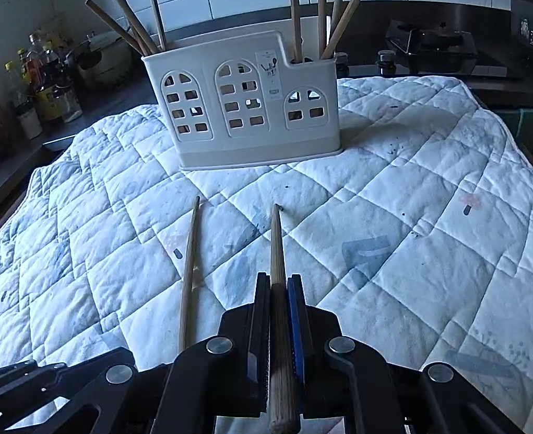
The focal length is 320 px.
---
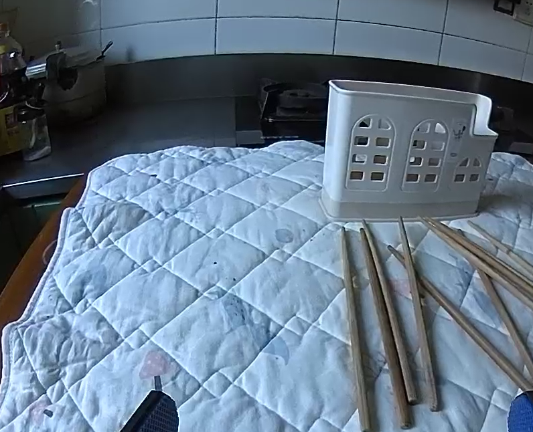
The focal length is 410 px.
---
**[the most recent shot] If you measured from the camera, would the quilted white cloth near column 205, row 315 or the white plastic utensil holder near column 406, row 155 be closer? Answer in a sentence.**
For the quilted white cloth near column 205, row 315 versus the white plastic utensil holder near column 406, row 155, closer to the camera is the quilted white cloth.

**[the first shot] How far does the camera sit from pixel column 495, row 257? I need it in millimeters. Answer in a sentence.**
Pixel column 495, row 257 lies at roughly 200 mm from the camera.

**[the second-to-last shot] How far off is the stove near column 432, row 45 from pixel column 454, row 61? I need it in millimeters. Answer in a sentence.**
The estimated distance from the stove near column 432, row 45 to pixel column 454, row 61 is 77 mm.

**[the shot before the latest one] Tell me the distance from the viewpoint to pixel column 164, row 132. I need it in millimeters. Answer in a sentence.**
The scene depth at pixel column 164, row 132 is 465 mm.

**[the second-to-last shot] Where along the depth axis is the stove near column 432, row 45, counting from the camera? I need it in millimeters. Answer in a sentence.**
The z-distance from the camera to the stove near column 432, row 45 is 636 mm.

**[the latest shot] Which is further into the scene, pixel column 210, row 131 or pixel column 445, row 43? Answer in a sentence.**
Out of pixel column 210, row 131 and pixel column 445, row 43, the one further from the camera is pixel column 445, row 43.

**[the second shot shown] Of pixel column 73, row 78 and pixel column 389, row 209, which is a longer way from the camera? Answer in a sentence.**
Comparing pixel column 389, row 209 and pixel column 73, row 78, the more distant object is pixel column 73, row 78.

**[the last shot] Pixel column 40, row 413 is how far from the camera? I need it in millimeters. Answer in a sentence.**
Pixel column 40, row 413 appears at a camera distance of 228 mm.

